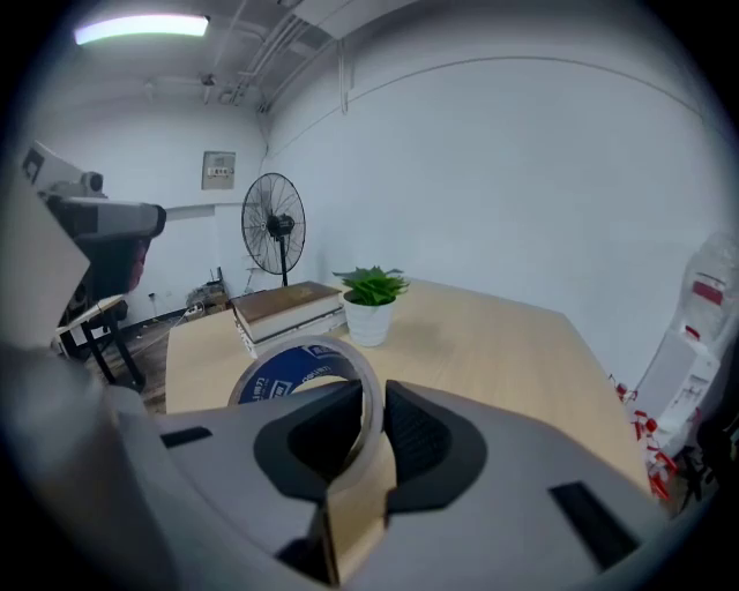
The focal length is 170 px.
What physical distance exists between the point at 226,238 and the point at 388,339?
2785mm

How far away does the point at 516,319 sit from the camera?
477 millimetres

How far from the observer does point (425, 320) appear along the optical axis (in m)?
0.465

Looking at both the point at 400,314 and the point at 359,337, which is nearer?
the point at 359,337

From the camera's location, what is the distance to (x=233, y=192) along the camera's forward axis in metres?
1.847

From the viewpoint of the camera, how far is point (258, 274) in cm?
247.2

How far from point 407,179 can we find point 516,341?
992mm

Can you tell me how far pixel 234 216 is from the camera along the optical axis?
1.979m

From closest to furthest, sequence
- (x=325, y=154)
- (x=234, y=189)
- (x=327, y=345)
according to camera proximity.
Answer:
(x=327, y=345) → (x=325, y=154) → (x=234, y=189)

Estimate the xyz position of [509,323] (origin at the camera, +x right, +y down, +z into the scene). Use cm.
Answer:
(42.5, 8.8, 45.1)

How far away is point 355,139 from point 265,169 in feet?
5.926

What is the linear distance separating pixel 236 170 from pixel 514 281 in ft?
10.681

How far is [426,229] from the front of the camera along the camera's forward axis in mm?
929

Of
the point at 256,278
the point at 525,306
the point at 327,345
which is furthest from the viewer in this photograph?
the point at 256,278

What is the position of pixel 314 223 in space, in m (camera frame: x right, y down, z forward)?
(-0.533, -0.674, 1.522)

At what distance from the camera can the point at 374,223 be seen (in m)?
1.129

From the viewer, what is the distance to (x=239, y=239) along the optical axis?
2.127m

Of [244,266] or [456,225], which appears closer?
[456,225]

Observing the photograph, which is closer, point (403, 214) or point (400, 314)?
point (400, 314)

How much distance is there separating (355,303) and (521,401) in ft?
1.157

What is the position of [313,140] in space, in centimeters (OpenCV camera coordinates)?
(-55.3, -147.8, 129.0)

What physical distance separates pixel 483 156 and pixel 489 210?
0.285 m

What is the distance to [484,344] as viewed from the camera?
0.357 meters
